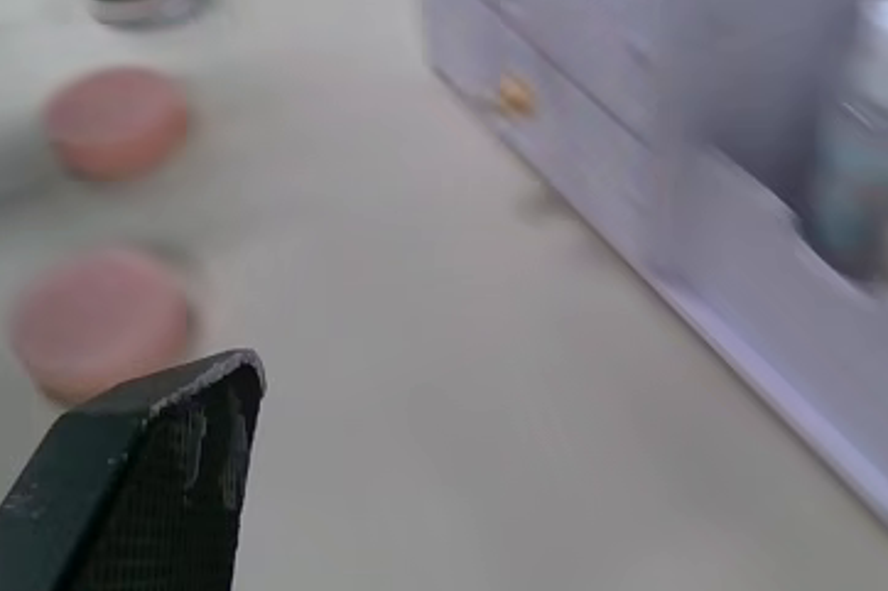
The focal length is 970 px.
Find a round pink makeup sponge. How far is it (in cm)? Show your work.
Location: (104, 322)
Edge pixels: (18, 355), (182, 288)
Size in the image = sqrt((182 - 18)^2 + (355 - 288)^2) = 177 px
Actual size: about 5.4 cm
Distance = focal length * actual size / size in the image = 970 * 5.4 / 177 = 29.6 cm
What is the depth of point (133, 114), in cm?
38.4
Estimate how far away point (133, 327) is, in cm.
30.7
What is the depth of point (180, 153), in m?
0.388
